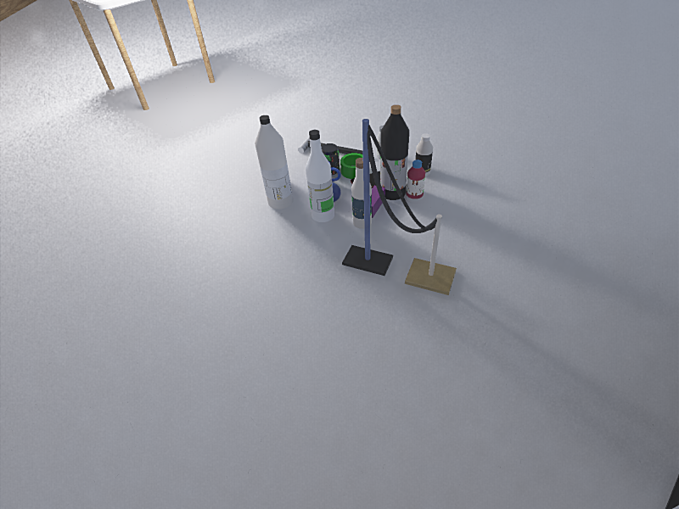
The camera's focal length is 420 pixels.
[request] Does the camera see the bottle at (273, 165) at a greater distance than point (79, 174)? Yes or no?
[reply] no
[request] How far is point (555, 217) from where the picture was taken?
[reply] 4.4 feet
[request] Please give distance of the jar at (332, 155) from the bottle at (273, 165).
[reply] 0.9 feet
[request] How much more depth does point (331, 126) have than the jar at (332, 155)?
[reply] 1.0 feet
